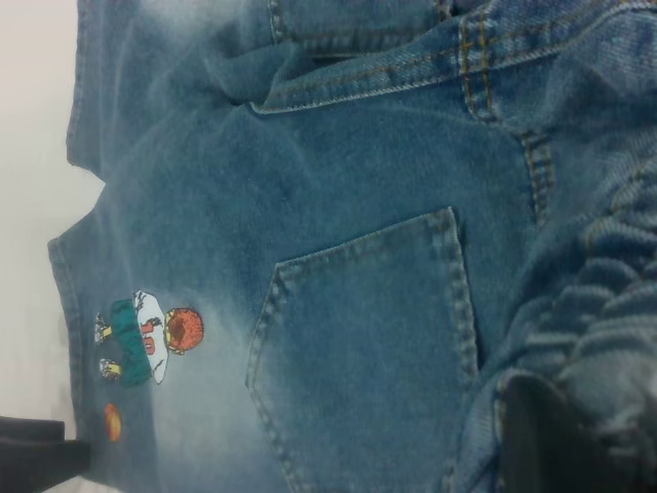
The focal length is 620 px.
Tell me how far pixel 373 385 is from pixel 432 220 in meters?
0.07

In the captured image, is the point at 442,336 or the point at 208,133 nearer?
the point at 442,336

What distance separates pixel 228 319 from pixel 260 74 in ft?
0.41

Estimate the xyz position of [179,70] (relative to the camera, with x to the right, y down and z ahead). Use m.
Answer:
(-0.082, -0.104, 0.359)

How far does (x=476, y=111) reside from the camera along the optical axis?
225 millimetres

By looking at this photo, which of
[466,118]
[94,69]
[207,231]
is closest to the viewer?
[466,118]

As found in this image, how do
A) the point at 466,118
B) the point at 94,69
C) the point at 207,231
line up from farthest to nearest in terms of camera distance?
the point at 94,69
the point at 207,231
the point at 466,118

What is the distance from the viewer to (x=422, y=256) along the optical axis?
0.24 meters

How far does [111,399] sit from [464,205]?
30.2 centimetres

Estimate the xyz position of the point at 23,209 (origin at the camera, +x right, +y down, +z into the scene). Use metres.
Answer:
(-0.284, -0.041, 0.596)

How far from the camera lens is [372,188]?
259 millimetres

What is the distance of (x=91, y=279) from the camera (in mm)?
454

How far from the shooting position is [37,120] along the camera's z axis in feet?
1.88

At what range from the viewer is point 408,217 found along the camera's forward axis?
0.807ft

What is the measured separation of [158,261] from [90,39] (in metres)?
0.20

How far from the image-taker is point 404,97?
0.25 meters

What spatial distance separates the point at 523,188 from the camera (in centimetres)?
21.4

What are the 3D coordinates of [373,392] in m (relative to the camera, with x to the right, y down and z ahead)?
(0.020, 0.057, 0.256)

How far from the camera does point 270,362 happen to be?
299mm

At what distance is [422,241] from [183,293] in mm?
159

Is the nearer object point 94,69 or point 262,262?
point 262,262

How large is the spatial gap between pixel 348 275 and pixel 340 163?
0.160 ft

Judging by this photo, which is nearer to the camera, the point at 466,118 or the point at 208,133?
the point at 466,118
